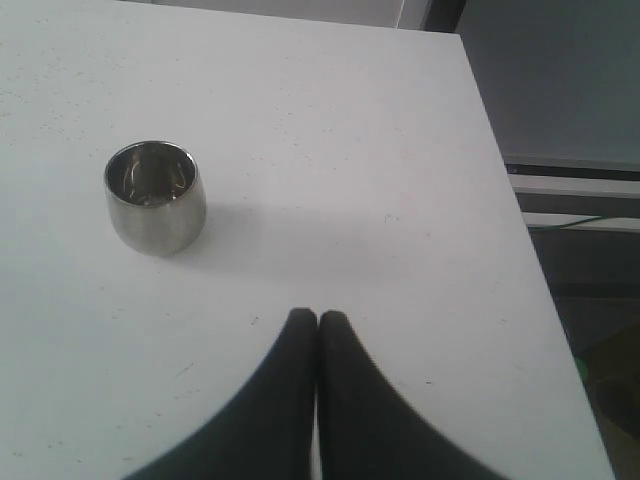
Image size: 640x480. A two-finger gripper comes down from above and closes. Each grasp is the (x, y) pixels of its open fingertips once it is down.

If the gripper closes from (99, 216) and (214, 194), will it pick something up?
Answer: Yes

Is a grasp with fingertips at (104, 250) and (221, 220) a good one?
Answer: No

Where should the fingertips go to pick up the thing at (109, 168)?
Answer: [[96, 209], [213, 186]]

